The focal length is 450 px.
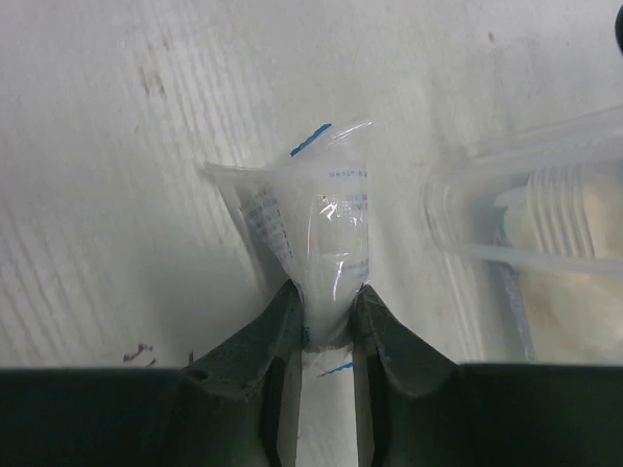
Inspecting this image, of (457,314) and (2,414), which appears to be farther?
(457,314)

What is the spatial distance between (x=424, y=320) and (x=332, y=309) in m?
0.056

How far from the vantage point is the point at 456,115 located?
174mm

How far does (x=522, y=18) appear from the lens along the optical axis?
0.600 feet

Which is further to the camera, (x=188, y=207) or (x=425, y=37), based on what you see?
(x=425, y=37)

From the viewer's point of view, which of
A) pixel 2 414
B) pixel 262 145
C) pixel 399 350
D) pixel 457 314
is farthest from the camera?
pixel 457 314

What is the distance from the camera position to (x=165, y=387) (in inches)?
1.31

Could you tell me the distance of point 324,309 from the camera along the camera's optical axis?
0.132 m

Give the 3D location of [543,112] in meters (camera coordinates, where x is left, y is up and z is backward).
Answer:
(-0.099, 0.052, -0.187)

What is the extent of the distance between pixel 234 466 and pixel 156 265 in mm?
102

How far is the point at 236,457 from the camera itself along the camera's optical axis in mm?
51

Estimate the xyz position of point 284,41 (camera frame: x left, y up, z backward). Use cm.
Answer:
(0.9, 6.4, -15.3)

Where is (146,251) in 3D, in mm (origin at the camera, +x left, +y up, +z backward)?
(50, -6, -141)

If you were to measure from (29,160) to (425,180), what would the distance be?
129 millimetres

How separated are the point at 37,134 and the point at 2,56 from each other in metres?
0.022

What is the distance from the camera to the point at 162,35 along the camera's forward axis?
0.141 meters

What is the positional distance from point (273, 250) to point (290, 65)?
6.4cm

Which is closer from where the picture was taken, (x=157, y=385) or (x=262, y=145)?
(x=157, y=385)

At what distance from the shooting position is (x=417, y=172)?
170 mm

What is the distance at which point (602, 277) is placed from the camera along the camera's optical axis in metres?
0.143

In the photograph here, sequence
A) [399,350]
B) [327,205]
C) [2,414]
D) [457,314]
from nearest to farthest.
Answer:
[2,414] < [399,350] < [327,205] < [457,314]

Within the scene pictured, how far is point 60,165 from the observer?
0.134 metres

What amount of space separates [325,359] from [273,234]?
0.141ft
